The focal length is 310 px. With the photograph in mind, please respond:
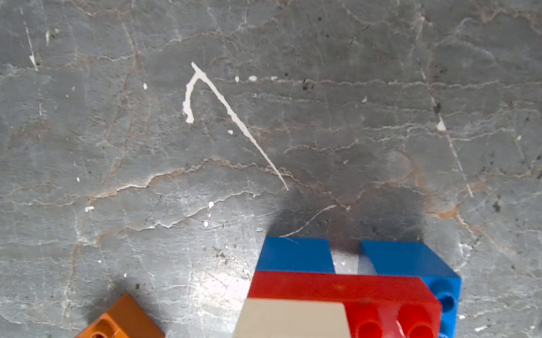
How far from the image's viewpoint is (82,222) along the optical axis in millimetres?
159

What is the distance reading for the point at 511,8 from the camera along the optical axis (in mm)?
131

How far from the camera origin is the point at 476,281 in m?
0.145

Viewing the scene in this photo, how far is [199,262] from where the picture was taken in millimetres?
156

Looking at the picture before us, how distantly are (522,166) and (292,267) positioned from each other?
11.5cm

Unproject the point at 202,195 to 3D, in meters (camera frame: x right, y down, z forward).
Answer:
(-0.032, 0.012, 0.152)

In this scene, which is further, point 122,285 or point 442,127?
point 122,285

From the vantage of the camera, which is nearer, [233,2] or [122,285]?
[233,2]

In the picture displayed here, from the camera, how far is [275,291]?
10.3cm

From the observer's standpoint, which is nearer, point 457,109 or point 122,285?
point 457,109

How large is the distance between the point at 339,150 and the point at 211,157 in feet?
0.195

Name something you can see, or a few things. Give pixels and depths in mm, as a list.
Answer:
- white square studded plastic brick [292, 333]: 80 mm
- red oblong studded brick [395, 333]: 100 mm

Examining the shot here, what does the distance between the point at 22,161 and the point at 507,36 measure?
0.740ft

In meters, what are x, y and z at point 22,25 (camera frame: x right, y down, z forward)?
(-0.108, -0.057, 0.150)

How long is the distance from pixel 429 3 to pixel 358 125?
5.5cm

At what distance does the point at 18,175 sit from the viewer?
15.9cm

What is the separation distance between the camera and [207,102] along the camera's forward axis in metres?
0.147

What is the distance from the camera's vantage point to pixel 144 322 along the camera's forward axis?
0.159m
